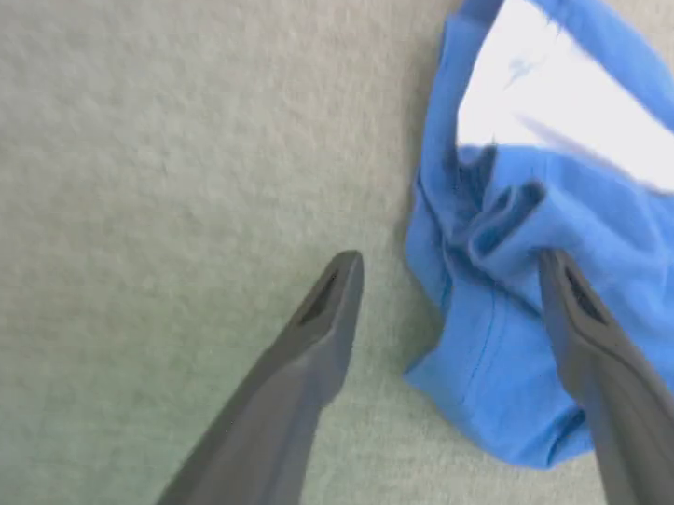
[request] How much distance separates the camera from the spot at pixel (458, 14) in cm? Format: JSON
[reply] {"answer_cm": 14.4}
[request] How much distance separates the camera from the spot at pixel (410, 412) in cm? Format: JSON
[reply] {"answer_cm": 14.5}
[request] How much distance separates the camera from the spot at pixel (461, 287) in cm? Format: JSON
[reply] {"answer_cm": 12.7}
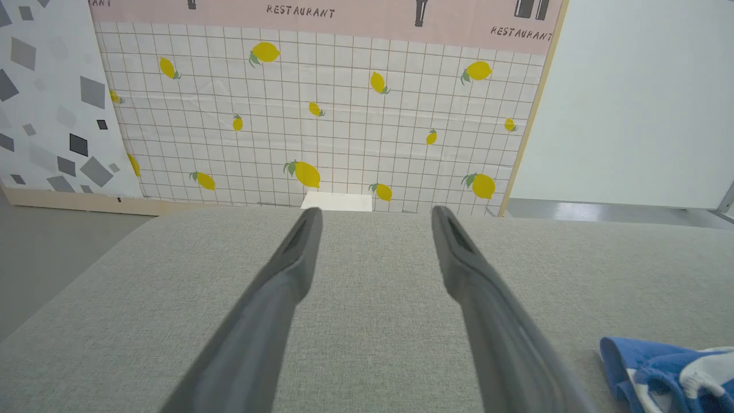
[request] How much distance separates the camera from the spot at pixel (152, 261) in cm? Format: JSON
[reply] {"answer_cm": 31.7}
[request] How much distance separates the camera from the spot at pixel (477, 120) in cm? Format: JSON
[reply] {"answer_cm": 83.8}
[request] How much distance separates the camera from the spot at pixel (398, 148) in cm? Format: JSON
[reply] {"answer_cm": 87.8}
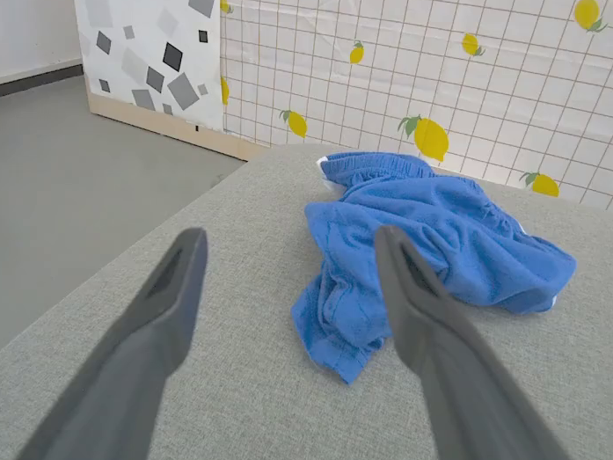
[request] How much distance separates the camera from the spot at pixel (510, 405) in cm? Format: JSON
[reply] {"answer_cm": 7.2}
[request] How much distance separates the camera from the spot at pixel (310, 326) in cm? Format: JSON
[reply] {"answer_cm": 27.4}
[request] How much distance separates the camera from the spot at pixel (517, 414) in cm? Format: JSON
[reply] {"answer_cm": 7.0}
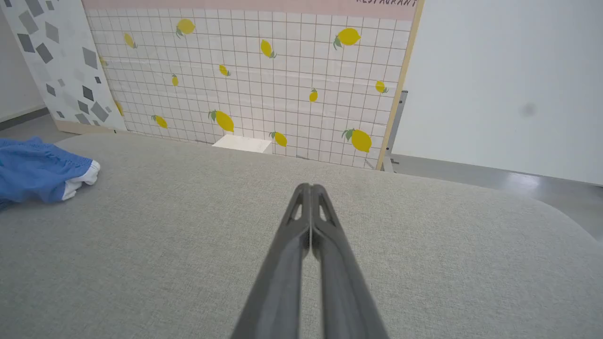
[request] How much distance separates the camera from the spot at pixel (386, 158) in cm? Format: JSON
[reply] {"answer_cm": 107.6}
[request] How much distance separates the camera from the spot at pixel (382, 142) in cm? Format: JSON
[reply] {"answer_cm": 89.0}
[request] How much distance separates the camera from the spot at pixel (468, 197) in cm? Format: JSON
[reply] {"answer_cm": 38.5}
